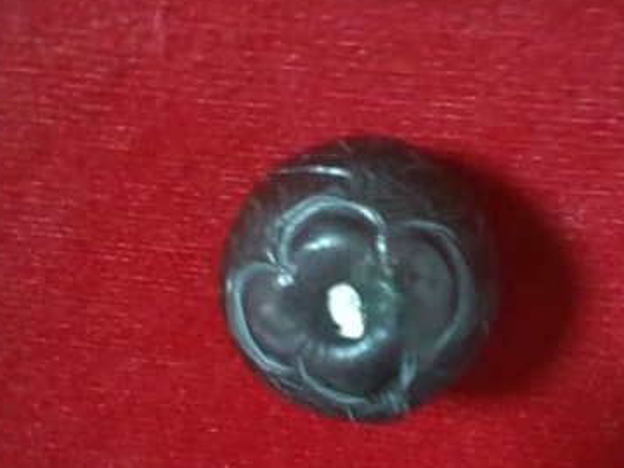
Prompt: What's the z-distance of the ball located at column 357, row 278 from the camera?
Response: Approximately 20.5 cm.

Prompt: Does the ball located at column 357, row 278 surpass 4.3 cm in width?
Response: yep

